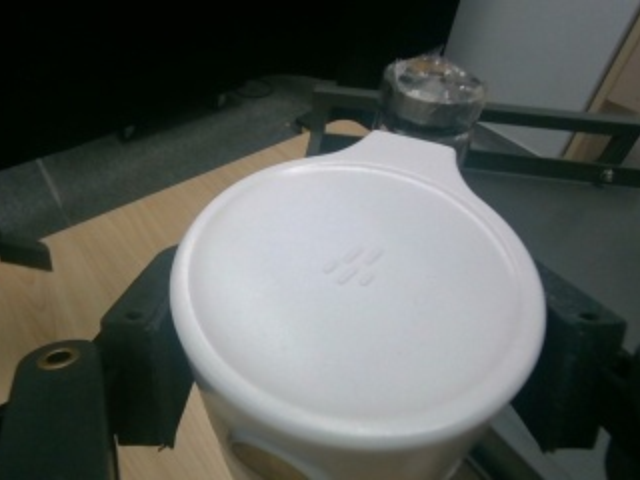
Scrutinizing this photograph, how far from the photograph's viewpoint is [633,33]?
1.255 meters

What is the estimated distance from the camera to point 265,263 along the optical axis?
0.078 meters

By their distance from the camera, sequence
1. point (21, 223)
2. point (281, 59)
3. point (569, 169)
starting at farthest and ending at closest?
1. point (281, 59)
2. point (21, 223)
3. point (569, 169)

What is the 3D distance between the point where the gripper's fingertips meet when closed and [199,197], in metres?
0.474

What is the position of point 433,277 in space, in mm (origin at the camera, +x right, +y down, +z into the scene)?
(20, 7, 78)

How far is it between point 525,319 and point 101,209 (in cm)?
150.2

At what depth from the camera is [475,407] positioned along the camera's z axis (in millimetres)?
62

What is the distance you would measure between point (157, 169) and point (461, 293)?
62.99 inches

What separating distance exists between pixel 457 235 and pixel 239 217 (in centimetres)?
4.2

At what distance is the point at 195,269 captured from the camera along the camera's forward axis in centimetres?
7.5

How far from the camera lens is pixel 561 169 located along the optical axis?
1.319ft

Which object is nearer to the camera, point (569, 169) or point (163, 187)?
point (569, 169)

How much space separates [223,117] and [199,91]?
186 millimetres

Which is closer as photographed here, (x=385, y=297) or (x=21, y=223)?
(x=385, y=297)

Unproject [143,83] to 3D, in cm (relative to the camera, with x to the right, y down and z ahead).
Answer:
(-59.7, -52.9, 143.4)

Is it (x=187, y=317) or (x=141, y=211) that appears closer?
(x=187, y=317)

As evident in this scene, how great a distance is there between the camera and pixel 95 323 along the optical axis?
0.411 meters

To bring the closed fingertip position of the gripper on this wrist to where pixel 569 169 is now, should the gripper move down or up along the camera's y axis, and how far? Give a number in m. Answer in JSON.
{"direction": "up", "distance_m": 0.071}

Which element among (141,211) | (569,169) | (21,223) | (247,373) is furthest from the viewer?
(21,223)

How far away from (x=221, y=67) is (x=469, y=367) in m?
1.730

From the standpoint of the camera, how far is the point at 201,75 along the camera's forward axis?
62.08 inches

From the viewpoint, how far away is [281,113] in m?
1.842

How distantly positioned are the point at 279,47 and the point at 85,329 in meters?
1.553

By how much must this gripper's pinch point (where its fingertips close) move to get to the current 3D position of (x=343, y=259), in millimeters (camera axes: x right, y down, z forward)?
(1, -3, -32)

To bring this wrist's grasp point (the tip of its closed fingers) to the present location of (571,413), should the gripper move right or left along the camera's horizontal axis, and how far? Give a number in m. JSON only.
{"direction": "right", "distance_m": 0.039}

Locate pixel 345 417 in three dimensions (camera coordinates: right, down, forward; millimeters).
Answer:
(3, 24, 60)

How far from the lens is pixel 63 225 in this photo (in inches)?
51.73
